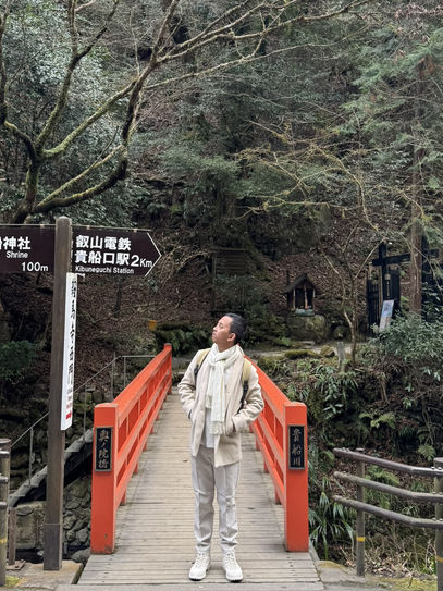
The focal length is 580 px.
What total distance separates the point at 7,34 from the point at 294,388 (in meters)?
8.26

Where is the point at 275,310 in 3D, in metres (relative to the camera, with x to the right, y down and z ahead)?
(1.64, 0.44, 17.57)

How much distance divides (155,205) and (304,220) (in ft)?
15.9

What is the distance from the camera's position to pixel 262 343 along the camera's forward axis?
16002 millimetres

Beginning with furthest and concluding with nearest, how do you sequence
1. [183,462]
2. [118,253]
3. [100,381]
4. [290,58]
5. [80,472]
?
[290,58] > [100,381] > [80,472] > [183,462] > [118,253]

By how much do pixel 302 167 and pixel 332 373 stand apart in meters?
4.73

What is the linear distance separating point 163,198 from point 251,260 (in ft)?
12.6

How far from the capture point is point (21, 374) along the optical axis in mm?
12217

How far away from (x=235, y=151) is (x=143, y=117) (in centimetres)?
607

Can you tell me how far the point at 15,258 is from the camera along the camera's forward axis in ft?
16.2

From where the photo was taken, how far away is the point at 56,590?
14.5 ft

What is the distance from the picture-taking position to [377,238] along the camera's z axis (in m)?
13.3

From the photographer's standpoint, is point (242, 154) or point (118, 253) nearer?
point (118, 253)

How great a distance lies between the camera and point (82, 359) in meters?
13.7

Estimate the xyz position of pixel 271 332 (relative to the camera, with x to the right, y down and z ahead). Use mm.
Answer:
(1397, 1009, 16337)

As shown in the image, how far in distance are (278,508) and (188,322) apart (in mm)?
10146

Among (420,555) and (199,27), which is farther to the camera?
(199,27)

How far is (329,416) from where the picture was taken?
36.6 feet

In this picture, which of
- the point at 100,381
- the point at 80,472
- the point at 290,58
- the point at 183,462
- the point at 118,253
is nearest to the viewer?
the point at 118,253

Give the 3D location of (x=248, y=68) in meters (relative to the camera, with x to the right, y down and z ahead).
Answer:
(0.71, -5.96, 14.78)

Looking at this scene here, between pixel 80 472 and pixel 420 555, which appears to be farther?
pixel 80 472

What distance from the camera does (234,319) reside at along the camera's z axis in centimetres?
455

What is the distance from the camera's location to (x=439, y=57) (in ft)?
38.3
